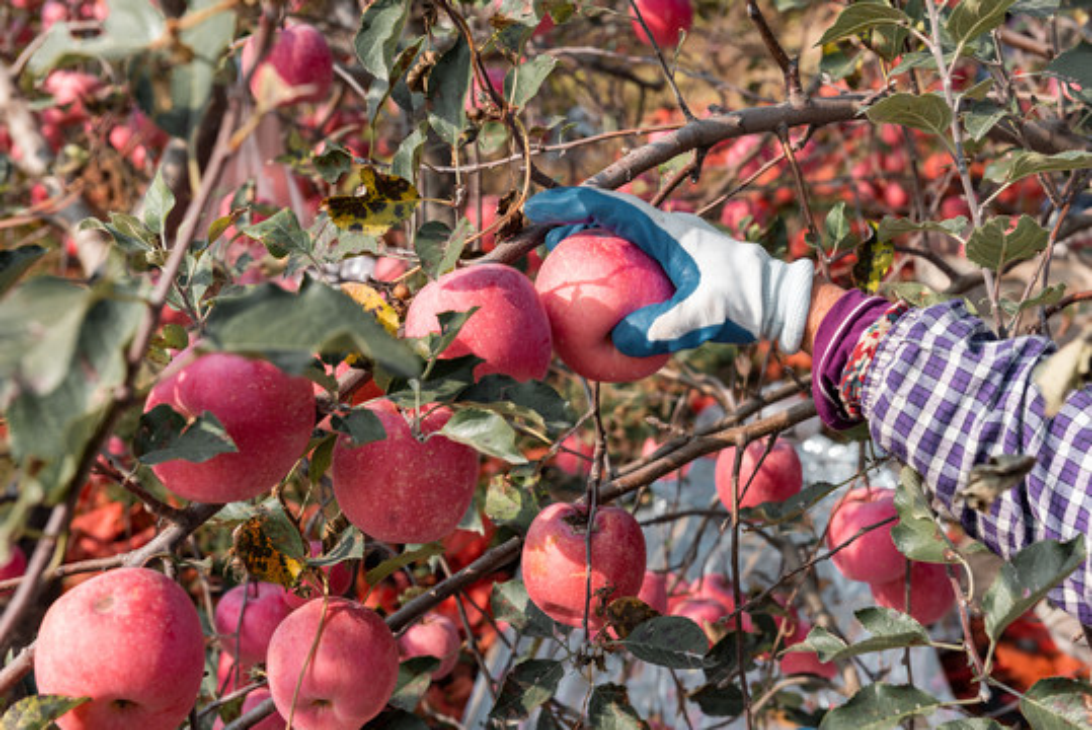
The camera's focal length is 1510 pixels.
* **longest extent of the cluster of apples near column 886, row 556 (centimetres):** 12.1
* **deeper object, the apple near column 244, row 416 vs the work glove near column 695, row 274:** work glove
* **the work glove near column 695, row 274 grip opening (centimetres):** 9.4
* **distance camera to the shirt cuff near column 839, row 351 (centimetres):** 98.2
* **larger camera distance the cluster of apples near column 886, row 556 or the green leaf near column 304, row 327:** cluster of apples
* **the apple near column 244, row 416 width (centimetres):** 8.1
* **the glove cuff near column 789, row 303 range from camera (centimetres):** 101.6
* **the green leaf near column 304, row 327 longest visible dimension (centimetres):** 9.3
